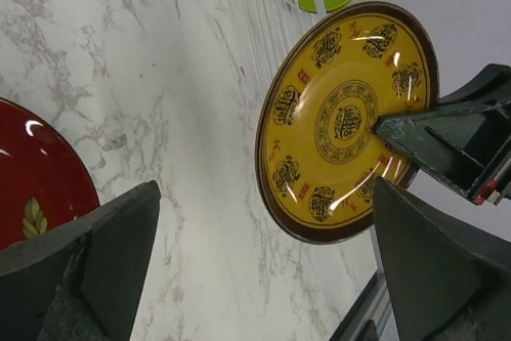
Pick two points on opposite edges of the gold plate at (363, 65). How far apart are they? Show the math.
Physical size: about 13.9 cm
Edge pixels: (309, 241), (380, 2)
Size in pixels = sqrt((380 - 309)^2 + (241 - 2)^2) = 249 px
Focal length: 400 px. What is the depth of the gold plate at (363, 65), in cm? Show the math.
Depth = focal length * physical size / size in pixels = 400 * 13.9 / 249 = 22.3 cm
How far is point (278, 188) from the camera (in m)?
0.21
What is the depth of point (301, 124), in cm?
22.2
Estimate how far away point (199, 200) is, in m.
0.38
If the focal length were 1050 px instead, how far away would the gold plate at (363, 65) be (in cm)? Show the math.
Depth = focal length * physical size / size in pixels = 1050 * 13.9 / 249 = 58.6 cm
